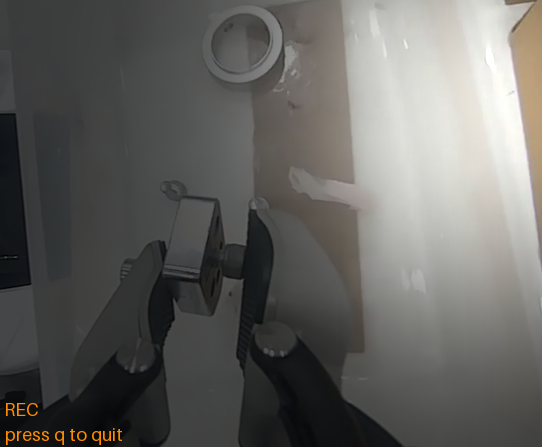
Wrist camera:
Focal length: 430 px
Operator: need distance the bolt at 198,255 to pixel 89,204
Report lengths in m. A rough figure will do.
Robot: 0.19 m.
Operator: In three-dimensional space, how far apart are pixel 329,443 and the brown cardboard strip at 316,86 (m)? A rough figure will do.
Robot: 0.23 m.
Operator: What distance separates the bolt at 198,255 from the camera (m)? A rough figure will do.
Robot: 0.11 m.
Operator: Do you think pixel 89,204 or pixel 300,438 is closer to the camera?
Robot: Pixel 300,438.
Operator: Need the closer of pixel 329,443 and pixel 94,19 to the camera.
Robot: Pixel 329,443.
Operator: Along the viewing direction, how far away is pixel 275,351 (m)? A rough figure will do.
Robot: 0.09 m.
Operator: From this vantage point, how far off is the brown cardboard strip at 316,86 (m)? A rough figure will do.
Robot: 0.27 m.
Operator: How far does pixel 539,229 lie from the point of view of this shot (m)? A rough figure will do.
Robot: 0.25 m.
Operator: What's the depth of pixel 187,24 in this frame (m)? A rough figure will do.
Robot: 0.28 m.
